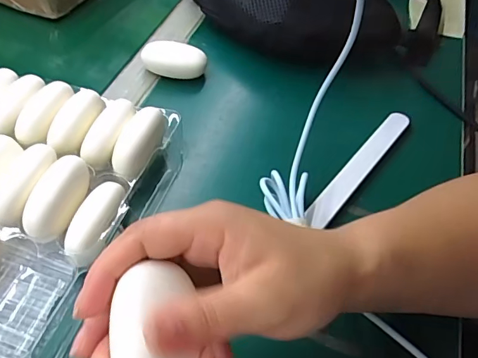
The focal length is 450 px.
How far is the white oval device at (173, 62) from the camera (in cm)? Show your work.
Edge pixels: (139, 54), (207, 65)
Real size ~ 7.2 cm
Size in the image = sqrt((207 - 139)**2 + (65 - 54)**2) = 69 px
Depth = focal length * real size / size in the image = 450 * 7.2 / 69 = 47.0 cm
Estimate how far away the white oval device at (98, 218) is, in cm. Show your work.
Edge pixels: (117, 182), (68, 255)
Real size ~ 6.5 cm
Size in the image = sqrt((117 - 68)**2 + (255 - 182)**2) = 88 px
Depth = focal length * real size / size in the image = 450 * 6.5 / 88 = 33.2 cm
